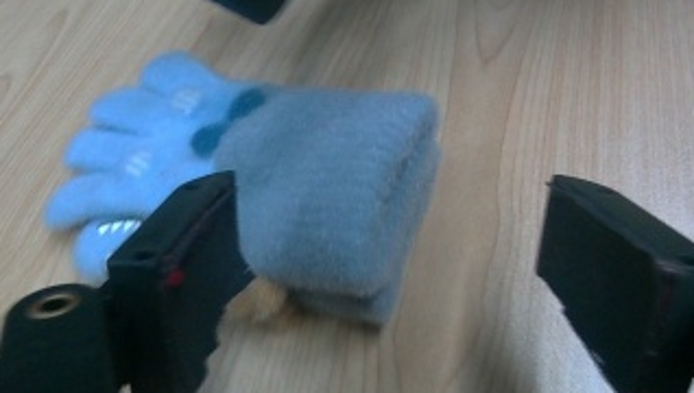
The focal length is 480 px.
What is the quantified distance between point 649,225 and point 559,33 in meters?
0.126

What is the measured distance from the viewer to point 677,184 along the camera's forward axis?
0.135 meters

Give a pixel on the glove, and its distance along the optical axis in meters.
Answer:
(321, 199), 0.114 meters

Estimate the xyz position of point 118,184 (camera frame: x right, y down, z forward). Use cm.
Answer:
(-7.7, -0.4, 16.0)

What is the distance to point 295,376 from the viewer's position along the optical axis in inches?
4.96

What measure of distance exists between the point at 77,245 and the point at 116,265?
9.9cm

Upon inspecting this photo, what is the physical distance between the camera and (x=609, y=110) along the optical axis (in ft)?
0.503

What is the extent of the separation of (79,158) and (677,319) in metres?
0.178

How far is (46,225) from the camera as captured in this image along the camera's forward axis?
17.0 cm

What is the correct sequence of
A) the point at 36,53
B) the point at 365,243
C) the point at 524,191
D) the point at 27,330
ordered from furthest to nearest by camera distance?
the point at 36,53, the point at 524,191, the point at 365,243, the point at 27,330

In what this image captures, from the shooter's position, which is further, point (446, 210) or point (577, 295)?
point (446, 210)

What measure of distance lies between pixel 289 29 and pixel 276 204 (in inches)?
4.55

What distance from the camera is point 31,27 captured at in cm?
24.9

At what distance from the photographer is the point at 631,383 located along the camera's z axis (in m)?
0.071

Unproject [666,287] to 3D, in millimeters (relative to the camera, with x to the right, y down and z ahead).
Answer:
(43, 12, 63)

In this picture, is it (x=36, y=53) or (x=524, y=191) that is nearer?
(x=524, y=191)

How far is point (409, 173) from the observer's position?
12.6 centimetres

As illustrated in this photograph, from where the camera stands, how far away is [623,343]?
0.237 ft
